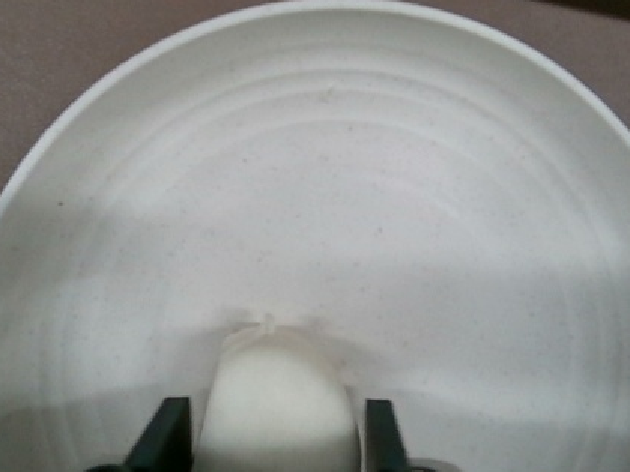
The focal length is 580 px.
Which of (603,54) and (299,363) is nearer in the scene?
(299,363)

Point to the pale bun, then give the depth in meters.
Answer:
(280, 384), 0.148 meters

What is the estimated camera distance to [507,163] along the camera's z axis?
167 mm

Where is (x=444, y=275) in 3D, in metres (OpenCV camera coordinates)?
(0.038, 0.012, 0.171)

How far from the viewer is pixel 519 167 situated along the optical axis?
6.56 inches

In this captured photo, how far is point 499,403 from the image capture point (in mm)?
174

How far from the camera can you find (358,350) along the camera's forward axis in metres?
0.171

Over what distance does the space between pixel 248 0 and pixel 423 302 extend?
0.100 meters

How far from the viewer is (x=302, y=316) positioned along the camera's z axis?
0.555 ft

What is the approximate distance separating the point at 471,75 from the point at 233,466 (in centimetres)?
11.8

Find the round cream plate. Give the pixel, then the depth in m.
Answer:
(354, 166), 0.167 m

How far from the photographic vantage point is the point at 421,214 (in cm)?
16.9

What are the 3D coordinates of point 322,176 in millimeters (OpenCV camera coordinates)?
(2, -17, 167)

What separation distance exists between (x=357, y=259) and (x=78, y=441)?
9.5 centimetres

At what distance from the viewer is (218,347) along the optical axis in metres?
0.167

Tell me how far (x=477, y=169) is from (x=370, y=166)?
0.101ft

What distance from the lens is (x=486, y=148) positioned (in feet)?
0.545
